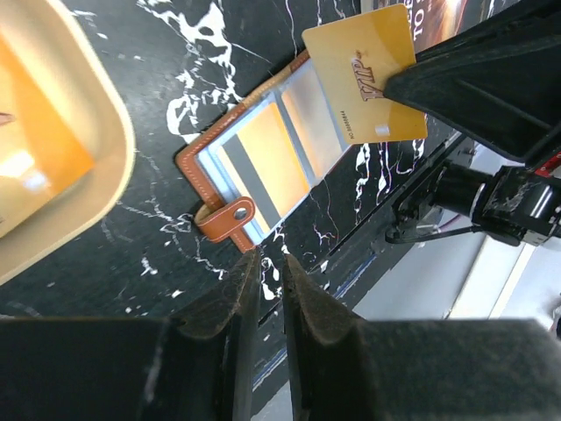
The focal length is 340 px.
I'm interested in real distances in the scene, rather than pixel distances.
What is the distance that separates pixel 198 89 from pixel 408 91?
117mm

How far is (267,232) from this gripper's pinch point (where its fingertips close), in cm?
12.0

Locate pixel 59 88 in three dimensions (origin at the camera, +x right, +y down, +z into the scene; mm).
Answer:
(-94, -55, 149)

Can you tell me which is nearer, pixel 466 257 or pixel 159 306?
pixel 159 306

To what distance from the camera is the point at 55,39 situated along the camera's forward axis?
0.444 feet

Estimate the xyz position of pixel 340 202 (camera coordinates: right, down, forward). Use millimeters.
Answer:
(66, -11, 342)

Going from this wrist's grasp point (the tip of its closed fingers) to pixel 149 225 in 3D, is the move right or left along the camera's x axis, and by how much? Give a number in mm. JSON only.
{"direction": "left", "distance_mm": 75}

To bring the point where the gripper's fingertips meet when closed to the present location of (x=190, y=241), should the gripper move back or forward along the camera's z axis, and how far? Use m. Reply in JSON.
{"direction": "forward", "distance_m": 0.088}

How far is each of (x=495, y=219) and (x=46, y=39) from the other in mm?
443

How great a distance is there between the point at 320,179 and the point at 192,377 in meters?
0.25

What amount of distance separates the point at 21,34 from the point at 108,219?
0.10m

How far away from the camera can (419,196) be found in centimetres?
44.9

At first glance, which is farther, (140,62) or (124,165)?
(140,62)

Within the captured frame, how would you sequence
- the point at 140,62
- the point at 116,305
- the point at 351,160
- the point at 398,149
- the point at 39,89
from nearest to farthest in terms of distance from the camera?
1. the point at 39,89
2. the point at 140,62
3. the point at 116,305
4. the point at 351,160
5. the point at 398,149

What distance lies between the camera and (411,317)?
0.65 m

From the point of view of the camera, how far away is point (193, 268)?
0.25 metres

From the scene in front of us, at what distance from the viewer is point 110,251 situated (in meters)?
0.20

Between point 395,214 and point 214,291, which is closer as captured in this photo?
point 214,291

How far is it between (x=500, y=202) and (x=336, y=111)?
0.934ft

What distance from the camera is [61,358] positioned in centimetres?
3.1

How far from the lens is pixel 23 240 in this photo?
0.464 ft

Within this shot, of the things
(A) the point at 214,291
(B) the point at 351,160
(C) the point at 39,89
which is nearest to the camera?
(A) the point at 214,291

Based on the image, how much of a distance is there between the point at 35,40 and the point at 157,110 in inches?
2.44

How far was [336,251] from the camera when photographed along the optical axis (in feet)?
1.23

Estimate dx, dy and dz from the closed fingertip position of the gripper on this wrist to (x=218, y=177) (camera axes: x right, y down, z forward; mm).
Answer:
(-34, -41, 72)

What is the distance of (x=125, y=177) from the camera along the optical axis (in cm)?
14.8

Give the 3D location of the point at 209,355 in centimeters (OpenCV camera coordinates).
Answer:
(-0.9, 1.9, 4.7)
